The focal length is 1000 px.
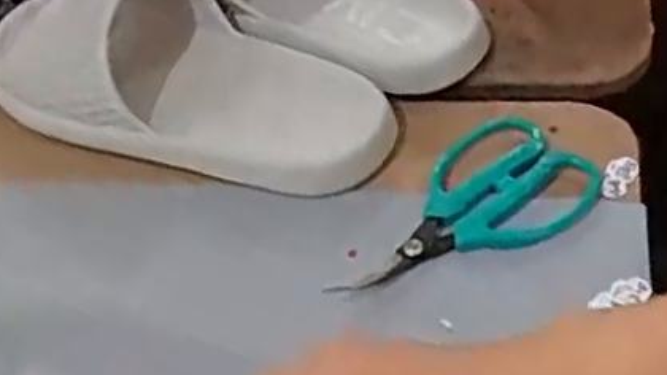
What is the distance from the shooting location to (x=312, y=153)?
21.85 inches

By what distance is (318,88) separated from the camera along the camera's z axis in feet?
1.901

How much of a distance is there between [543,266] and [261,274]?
0.478ft

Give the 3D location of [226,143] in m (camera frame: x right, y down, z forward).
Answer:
(-0.059, -0.025, 0.571)

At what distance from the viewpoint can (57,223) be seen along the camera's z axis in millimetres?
565

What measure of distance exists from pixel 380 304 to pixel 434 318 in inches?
1.07

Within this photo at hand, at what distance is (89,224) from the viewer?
56.0 centimetres

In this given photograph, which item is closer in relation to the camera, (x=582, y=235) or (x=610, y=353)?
(x=610, y=353)

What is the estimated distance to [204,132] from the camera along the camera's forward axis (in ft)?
1.893

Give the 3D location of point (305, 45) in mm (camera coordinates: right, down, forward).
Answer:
(-17, -87, 612)

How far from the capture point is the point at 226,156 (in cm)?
56.7

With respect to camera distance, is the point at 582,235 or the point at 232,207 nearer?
the point at 582,235

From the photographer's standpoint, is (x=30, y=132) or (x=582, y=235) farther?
(x=30, y=132)

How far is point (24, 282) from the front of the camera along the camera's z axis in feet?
1.767

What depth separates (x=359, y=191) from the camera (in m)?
0.542

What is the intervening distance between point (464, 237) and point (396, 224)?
1.48 inches

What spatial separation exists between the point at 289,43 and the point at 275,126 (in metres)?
0.070

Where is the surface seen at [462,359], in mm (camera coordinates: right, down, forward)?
(41, 55, 316)

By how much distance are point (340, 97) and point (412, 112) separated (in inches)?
1.70

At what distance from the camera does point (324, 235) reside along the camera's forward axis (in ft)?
1.731

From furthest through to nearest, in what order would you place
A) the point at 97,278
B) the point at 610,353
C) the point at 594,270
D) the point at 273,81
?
the point at 273,81, the point at 97,278, the point at 594,270, the point at 610,353

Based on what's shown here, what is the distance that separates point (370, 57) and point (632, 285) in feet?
0.709

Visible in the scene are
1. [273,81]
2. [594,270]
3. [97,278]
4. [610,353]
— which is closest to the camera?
[610,353]
